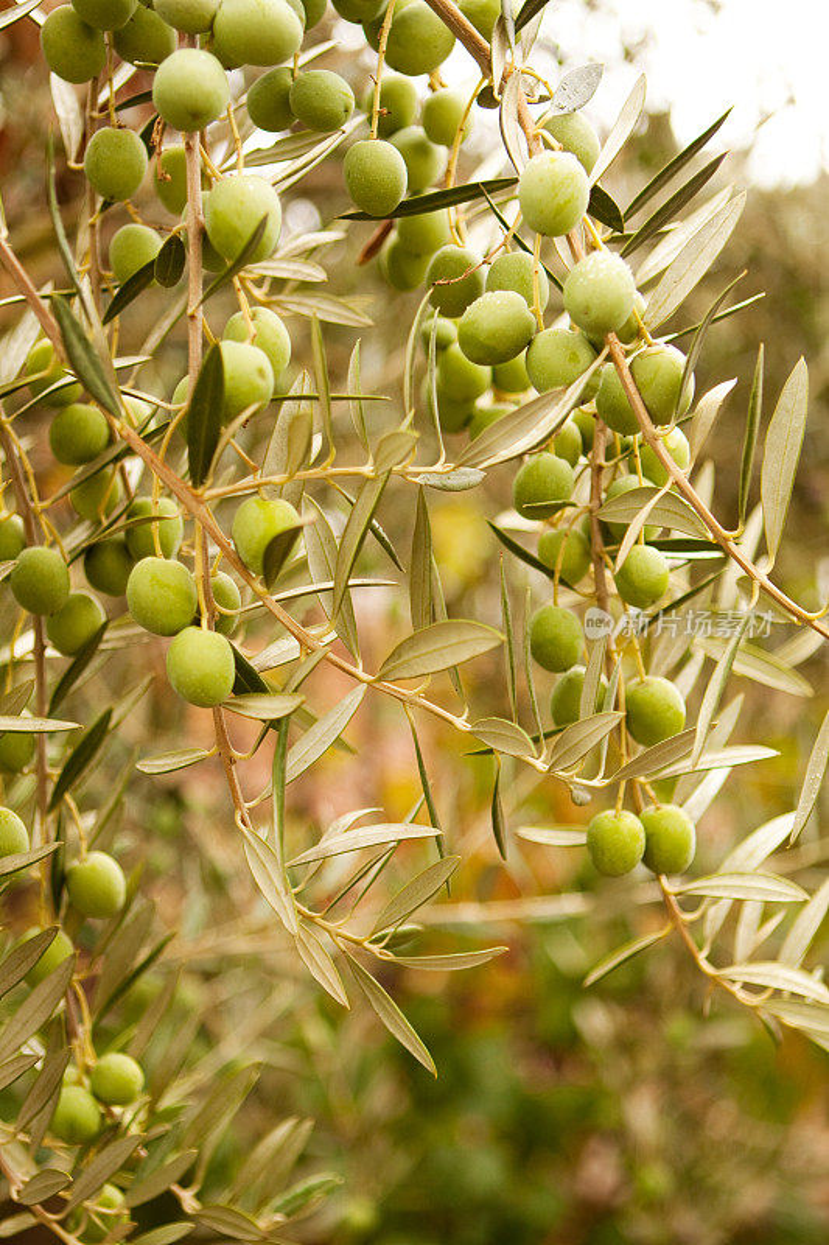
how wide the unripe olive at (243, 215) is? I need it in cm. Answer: about 1.8 cm
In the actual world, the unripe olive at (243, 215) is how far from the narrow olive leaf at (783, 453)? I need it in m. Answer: about 0.158 m
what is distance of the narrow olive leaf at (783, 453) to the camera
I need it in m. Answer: about 0.453 m
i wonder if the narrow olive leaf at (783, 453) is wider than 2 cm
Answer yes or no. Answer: no
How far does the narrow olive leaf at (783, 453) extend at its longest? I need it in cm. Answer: about 5.4 cm
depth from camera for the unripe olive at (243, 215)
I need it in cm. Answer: about 40.0 cm
